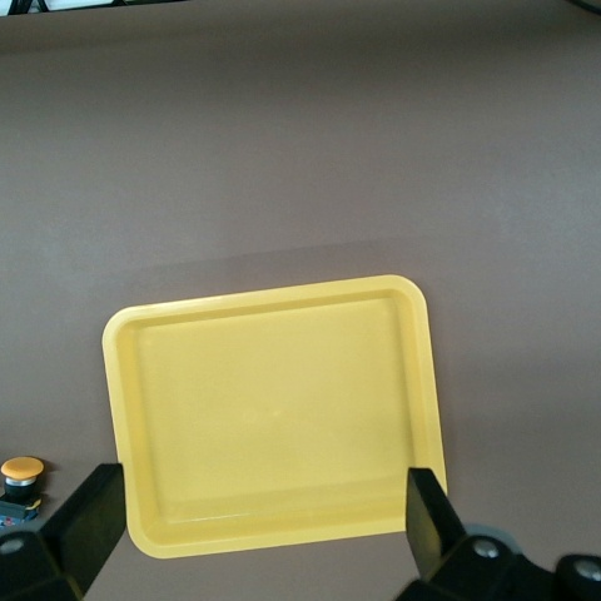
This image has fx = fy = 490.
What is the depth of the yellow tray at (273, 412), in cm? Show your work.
Physical size ≈ 32.8 cm
Edges: (116, 437), (435, 397)
Size in the image = √((435 − 116)² + (437 − 397)²) = 321 px
Depth = focal length × physical size / size in the image = 490 × 32.8 / 321 = 50.1 cm
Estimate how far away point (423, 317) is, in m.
0.489
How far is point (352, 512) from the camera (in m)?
0.514
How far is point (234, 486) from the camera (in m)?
0.524
